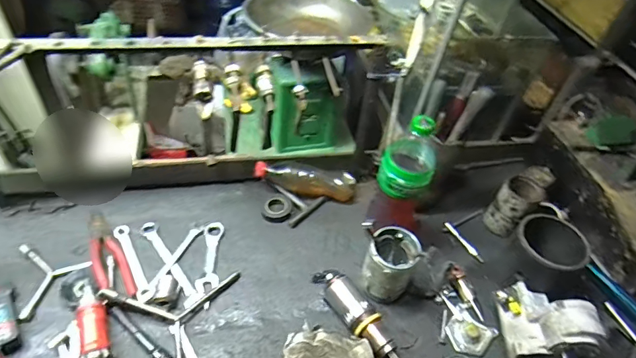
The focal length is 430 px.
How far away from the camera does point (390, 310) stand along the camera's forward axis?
687mm

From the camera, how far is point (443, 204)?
93.6 centimetres

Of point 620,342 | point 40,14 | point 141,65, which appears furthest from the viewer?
point 40,14

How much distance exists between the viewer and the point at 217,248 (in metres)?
0.741

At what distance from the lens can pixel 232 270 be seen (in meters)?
0.719

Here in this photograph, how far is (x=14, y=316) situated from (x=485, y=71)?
967 mm

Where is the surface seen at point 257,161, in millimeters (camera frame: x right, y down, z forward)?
(-118, -35, 826)

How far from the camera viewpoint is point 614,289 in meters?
0.732

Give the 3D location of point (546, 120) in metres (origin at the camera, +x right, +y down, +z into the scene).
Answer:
(0.513, -0.132, 0.961)

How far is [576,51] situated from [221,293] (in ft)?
6.851

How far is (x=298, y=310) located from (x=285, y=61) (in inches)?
19.23

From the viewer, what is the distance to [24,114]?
3.720ft

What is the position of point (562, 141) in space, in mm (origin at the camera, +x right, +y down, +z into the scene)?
(488, -74, 856)

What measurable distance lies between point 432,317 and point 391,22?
30.01 inches

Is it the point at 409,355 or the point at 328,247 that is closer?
the point at 409,355

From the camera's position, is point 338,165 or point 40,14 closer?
point 338,165

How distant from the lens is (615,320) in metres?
0.707

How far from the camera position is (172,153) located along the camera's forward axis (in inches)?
60.09

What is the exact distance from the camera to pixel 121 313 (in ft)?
2.088

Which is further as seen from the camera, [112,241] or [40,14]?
[40,14]

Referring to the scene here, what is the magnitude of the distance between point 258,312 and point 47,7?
2348mm

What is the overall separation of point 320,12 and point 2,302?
29.97 inches

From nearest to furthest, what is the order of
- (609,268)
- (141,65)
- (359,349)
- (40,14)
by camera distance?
1. (359,349)
2. (609,268)
3. (141,65)
4. (40,14)
